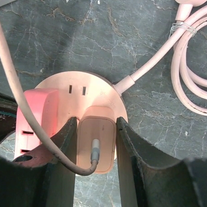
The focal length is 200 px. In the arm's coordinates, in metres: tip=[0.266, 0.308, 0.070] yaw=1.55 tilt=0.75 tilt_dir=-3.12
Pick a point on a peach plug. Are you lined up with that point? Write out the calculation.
Peach plug: at (106, 139)
Spot straight below the gripper: (97, 120)
Gap right in the image ≈ 0.007 m
Gap up in the image ≈ -0.010 m
Image right, in the arm's axes = (cos(yaw), sin(yaw)) = (cos(1.55), sin(1.55)) = (0.021, 1.000)
Image up, in the arm's axes = (-sin(yaw), cos(yaw)) = (-1.000, 0.021)
Move = gap right × image right + gap up × image up = 0.007 × (0.021, 1.000) + (-0.010) × (-1.000, 0.021) = (0.010, 0.007) m
New position = tip + move = (0.266, 0.308) + (0.010, 0.007) = (0.276, 0.315) m
Distance to move = √(0.010² + 0.007²) = 0.012 m
Lined up (within 0.02 m)? 0.012 < 0.02, so yes
